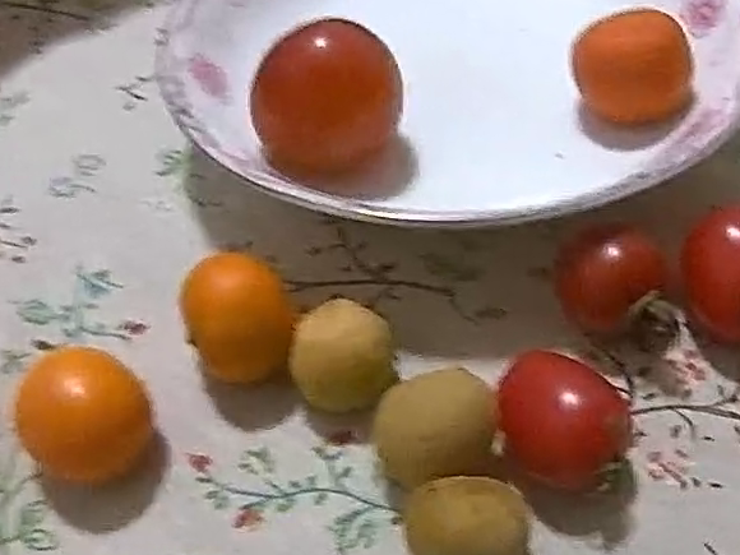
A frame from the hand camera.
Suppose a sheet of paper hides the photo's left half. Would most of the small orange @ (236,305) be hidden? Yes.
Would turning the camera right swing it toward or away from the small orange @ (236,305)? Away from.
